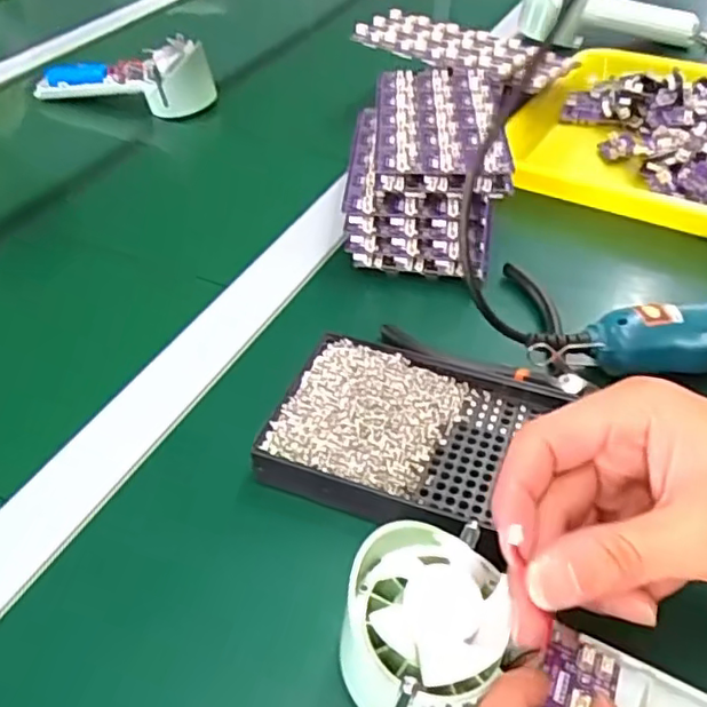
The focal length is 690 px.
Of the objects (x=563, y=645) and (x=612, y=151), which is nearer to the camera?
(x=563, y=645)

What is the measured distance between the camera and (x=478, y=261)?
1.418ft

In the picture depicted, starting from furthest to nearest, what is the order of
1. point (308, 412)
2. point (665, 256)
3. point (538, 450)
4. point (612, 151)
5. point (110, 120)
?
point (110, 120)
point (612, 151)
point (665, 256)
point (308, 412)
point (538, 450)

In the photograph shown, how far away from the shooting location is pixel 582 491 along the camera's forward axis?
24.7 centimetres

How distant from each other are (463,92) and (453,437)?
0.890 feet

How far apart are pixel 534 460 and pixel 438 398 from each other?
109 mm

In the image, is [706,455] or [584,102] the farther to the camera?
[584,102]

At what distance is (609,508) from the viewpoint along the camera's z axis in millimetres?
259

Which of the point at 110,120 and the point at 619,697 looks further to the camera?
the point at 110,120

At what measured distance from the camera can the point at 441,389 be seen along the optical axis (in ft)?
1.15

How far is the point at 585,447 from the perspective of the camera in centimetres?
24.4

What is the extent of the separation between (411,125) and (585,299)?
0.25 metres

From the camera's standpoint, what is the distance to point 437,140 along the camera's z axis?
1.423 feet

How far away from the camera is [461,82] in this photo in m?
0.49

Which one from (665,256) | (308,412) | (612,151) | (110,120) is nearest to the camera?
(308,412)

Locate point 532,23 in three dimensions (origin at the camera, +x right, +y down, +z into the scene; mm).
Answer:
(183, -338, 704)

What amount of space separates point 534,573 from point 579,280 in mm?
432

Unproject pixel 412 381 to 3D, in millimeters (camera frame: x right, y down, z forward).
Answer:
(30, 14, 350)

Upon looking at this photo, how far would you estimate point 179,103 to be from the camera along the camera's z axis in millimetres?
621

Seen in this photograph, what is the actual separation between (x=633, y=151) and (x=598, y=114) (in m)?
0.08

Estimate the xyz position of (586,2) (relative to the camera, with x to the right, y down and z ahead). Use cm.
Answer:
(22.6, -34.1, 66.9)

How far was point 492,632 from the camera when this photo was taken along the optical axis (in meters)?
0.23

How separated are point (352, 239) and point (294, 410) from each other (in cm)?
14.7
